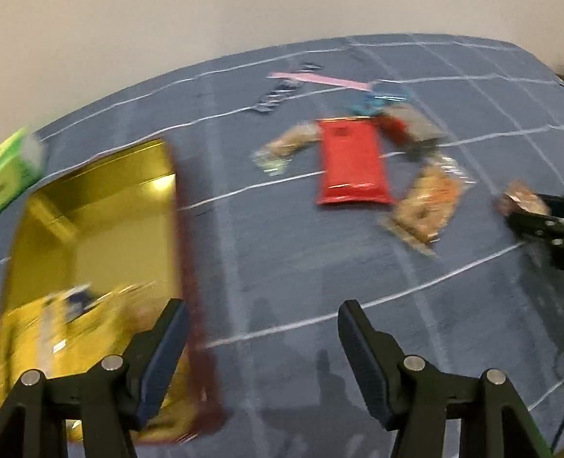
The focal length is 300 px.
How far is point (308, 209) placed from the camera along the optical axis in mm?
242

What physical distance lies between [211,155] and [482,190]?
0.27 m

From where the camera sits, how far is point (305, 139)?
27.7 cm

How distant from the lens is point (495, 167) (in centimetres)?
24.7

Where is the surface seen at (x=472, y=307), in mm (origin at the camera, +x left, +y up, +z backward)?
(-139, -57, -180)

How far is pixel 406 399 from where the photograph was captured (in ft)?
0.21

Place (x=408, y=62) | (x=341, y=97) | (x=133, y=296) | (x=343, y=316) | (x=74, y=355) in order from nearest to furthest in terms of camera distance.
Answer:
1. (x=343, y=316)
2. (x=74, y=355)
3. (x=133, y=296)
4. (x=341, y=97)
5. (x=408, y=62)

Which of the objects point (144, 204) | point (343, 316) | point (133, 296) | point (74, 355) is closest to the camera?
point (343, 316)

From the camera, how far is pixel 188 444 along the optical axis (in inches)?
5.87

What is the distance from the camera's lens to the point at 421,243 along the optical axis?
0.21 metres

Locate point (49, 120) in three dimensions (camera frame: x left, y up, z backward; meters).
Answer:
(0.436, 0.205, -0.408)

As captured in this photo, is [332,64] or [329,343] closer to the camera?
[329,343]

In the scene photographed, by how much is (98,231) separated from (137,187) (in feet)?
0.20

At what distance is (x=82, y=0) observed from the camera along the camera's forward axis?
272 mm

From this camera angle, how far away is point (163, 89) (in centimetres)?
38.8

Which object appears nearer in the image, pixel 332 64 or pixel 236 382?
pixel 236 382

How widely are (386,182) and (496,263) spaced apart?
11.8cm

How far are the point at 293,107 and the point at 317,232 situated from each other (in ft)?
0.55

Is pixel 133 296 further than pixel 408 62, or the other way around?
pixel 408 62

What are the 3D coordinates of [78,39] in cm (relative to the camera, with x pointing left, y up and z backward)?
(32.1, 30.5, -32.0)

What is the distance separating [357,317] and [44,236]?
313mm

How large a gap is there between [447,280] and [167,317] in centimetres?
19.1

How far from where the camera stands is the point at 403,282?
0.20m
